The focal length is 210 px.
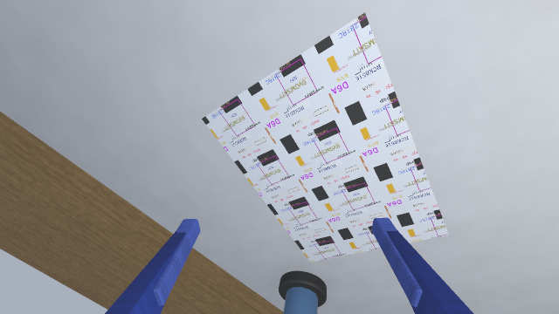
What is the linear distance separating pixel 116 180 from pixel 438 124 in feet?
1.555

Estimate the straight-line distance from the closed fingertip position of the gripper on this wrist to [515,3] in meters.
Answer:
0.247

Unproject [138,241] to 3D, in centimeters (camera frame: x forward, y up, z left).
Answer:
(210.9, -83.0, 138.9)

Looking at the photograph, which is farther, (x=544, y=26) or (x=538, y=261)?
(x=538, y=261)

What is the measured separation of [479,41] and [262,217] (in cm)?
32.1

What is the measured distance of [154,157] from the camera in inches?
12.73

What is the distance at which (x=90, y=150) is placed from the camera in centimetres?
34.2

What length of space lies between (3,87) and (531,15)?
620mm

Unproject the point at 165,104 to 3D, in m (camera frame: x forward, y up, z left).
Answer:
(0.274, 0.068, 0.146)

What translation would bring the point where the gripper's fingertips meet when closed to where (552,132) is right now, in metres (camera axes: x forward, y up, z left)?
(0.104, 0.056, -0.261)

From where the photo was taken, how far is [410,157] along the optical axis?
24.6cm

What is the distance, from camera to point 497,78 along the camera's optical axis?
0.194 metres

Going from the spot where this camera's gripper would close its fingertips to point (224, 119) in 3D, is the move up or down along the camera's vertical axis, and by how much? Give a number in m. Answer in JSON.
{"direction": "up", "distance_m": 0.079}

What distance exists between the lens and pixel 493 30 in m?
0.178

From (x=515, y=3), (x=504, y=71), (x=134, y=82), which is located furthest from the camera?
(x=134, y=82)

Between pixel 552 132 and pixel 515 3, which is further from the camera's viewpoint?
pixel 552 132

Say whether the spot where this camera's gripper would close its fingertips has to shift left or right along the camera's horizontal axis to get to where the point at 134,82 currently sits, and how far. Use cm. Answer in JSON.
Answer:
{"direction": "left", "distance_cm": 18.3}

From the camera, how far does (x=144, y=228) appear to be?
1.976 meters

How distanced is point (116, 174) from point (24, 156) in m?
2.357

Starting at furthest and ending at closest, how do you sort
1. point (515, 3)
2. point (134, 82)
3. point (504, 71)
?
point (134, 82) → point (504, 71) → point (515, 3)

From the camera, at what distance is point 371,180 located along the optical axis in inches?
10.65

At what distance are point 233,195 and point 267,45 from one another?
21.5 cm

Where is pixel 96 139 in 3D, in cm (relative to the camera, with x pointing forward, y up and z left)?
(32.8, 2.7, 28.0)

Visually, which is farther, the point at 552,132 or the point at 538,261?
the point at 538,261

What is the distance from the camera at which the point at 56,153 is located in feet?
5.560

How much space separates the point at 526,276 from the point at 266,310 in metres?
2.532

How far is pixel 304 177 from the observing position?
0.946 ft
